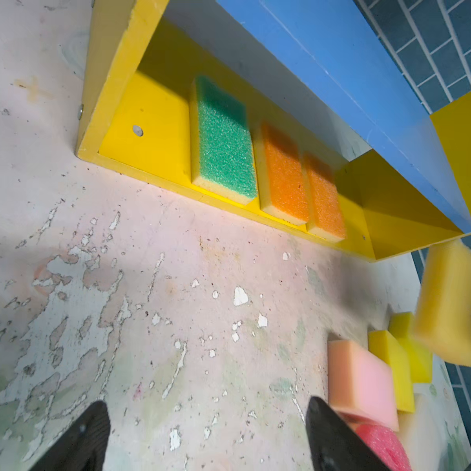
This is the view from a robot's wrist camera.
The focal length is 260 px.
**Question:** If the centre marker had to be moved to sit on the pink sponge at (x=376, y=435), should the marker go left or right?
**Answer:** Right

**Question:** To nudge the pink sponge at (x=376, y=435) with the gripper, which way should the gripper head, right or left, from the camera's view?
**Answer:** Right

**Question:** Would the pink sponge at (x=376, y=435) have a smaller row number than the yellow sponge at (x=457, y=280) in an image array where row 0 is the top?
**Answer:** No

**Question:** In Hebrew reading order, which of the yellow sponge at (x=457, y=280) or the outer orange sponge at (x=326, y=224) would be read last?
**Answer:** The outer orange sponge

**Question:** If someone wants to set a spoon beside the yellow sponge at (x=457, y=280) on the same side as the gripper, which side, left or right, in the camera's view should they use?
**Answer:** Left

**Question:** Ranking the objects by how close they appear to the image's bottom edge, closest first, does the pink sponge at (x=376, y=435) rank above the green sponge at (x=221, y=138)?
**Answer:** Yes

